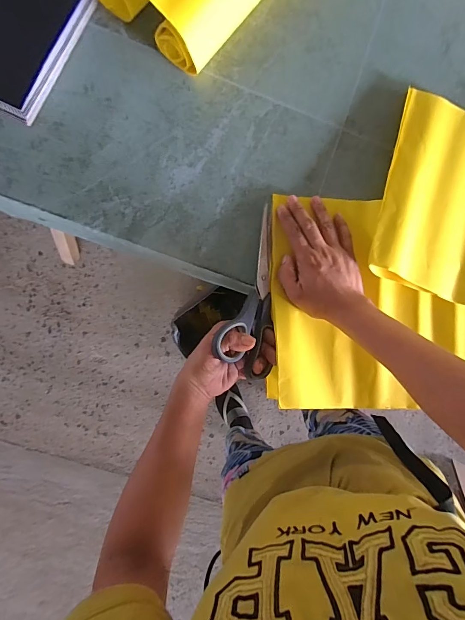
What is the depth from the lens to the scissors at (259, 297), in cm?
39.5
